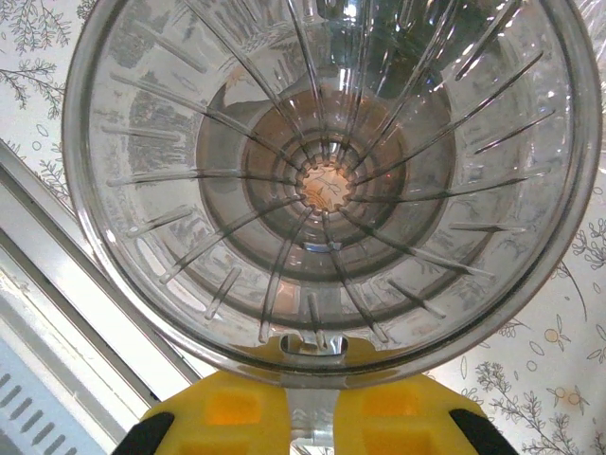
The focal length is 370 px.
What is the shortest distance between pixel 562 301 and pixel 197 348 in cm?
24.6

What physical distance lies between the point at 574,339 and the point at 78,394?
1.052 ft

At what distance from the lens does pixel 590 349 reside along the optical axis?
0.23 metres

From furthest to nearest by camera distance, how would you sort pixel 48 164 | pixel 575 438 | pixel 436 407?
pixel 48 164 → pixel 575 438 → pixel 436 407

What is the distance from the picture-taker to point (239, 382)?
0.07 m

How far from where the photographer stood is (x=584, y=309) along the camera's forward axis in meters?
0.23

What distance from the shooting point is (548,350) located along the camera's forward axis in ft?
0.75

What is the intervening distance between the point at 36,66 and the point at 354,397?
0.31 metres

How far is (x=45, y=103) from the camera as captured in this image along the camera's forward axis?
25.5cm

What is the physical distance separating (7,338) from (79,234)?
0.275ft

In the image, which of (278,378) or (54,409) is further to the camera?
(54,409)

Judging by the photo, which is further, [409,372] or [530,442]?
[530,442]

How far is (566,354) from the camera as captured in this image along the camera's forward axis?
0.23m

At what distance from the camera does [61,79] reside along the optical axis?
25.6 cm

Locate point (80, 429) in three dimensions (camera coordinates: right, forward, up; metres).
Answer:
(-0.148, 0.239, -0.132)

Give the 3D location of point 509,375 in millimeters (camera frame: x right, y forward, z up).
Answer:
(128, 230, -93)

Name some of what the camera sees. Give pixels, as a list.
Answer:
- clear grey ribbed dripper (331, 180)

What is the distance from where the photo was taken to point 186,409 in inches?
2.54
